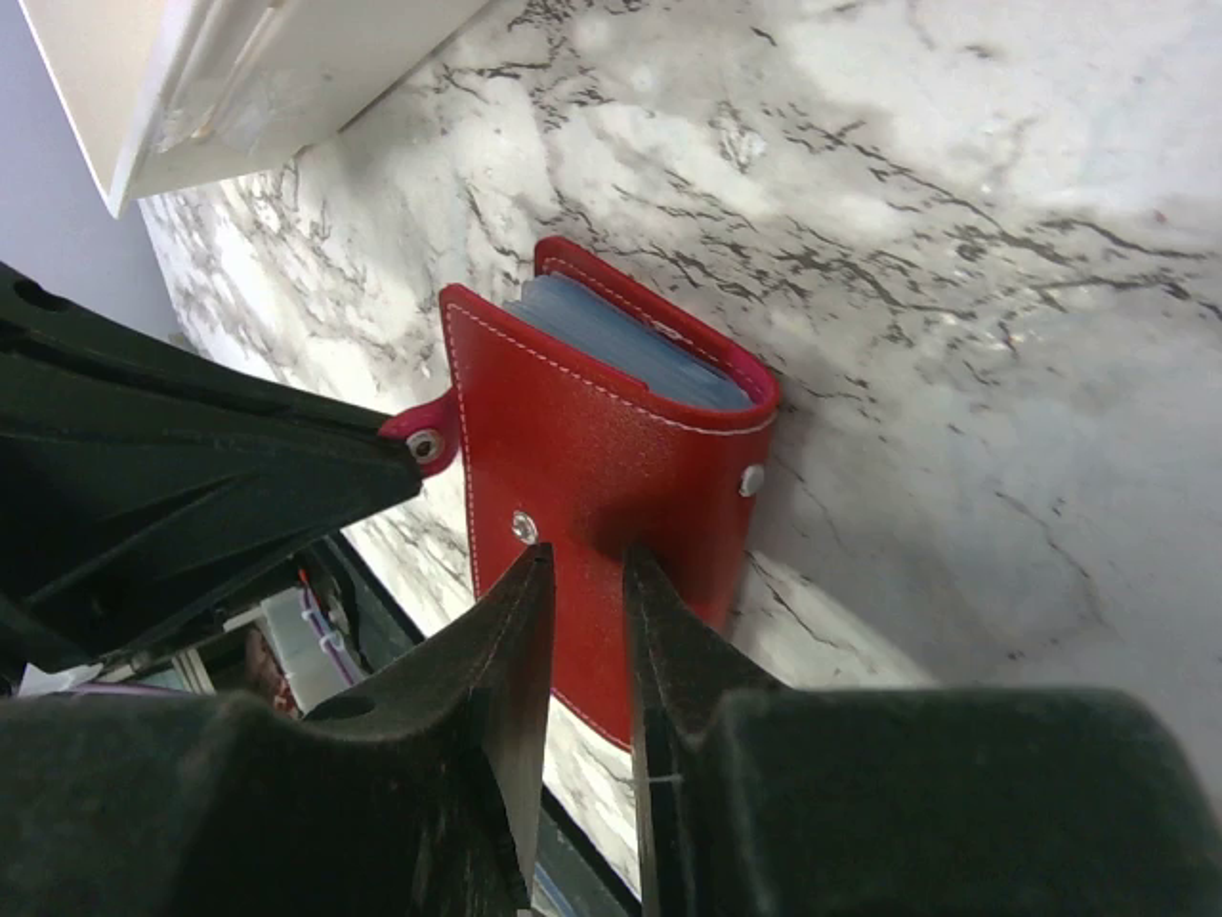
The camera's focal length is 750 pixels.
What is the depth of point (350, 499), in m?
0.172
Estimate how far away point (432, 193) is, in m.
0.206
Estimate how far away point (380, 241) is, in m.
0.245
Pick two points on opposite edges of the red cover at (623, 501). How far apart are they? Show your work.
True size ≈ 7.7 cm
Edge pixels: (451, 363), (734, 591)
Size in the image = √((734 − 451)² + (591 − 363)²) = 363 px
